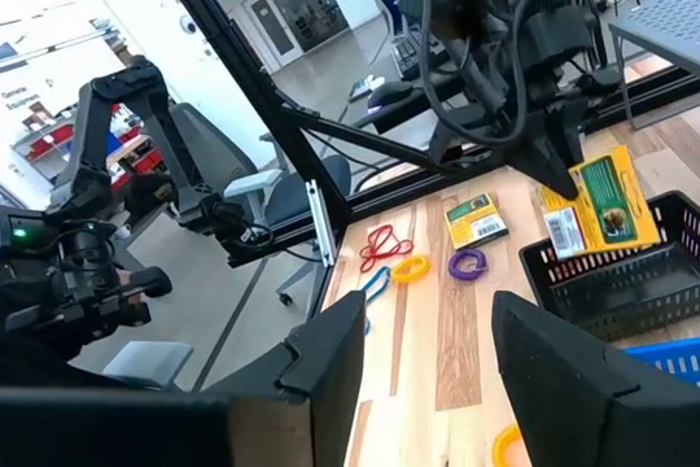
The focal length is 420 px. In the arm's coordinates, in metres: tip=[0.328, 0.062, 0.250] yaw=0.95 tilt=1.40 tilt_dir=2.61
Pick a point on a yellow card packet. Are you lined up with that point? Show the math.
Yellow card packet: pixel (600, 222)
Going straight down, the gripper lands: below the picture
Offset right in the picture ≈ 0.093 m
Offset up in the picture ≈ 0.195 m
Picture right, in the arm's axes = (cos(yaw), sin(yaw)) = (cos(0.95), sin(0.95)) = (0.582, 0.813)
Picture up, in the arm's axes = (-sin(yaw), cos(yaw)) = (-0.813, 0.582)
Move = offset right * picture right + offset up * picture up = 0.093 * (0.582, 0.813) + 0.195 * (-0.813, 0.582) = (-0.104, 0.189) m
Target = tip + move = (0.328, 0.062) + (-0.104, 0.189) = (0.224, 0.251) m
Distance to move = sqrt((-0.104)^2 + 0.189^2) = 0.216 m
Lined up (within 0.02 m)? 0.216 >= 0.02, so no
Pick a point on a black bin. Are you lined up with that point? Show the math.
Black bin: pixel (624, 292)
Going straight down, the gripper lands: below the picture
Offset right in the picture ≈ 0.105 m
Offset up in the picture ≈ 0.223 m
Picture right, in the arm's axes = (cos(yaw), sin(yaw)) = (cos(0.95), sin(0.95)) = (0.582, 0.813)
Picture up, in the arm's axes = (-sin(yaw), cos(yaw)) = (-0.813, 0.582)
Move = offset right * picture right + offset up * picture up = 0.105 * (0.582, 0.813) + 0.223 * (-0.813, 0.582) = (-0.120, 0.215) m
Target = tip + move = (0.328, 0.062) + (-0.120, 0.215) = (0.208, 0.277) m
Distance to move = sqrt((-0.120)^2 + 0.215^2) = 0.246 m
Lined up (within 0.02 m)? 0.246 >= 0.02, so no
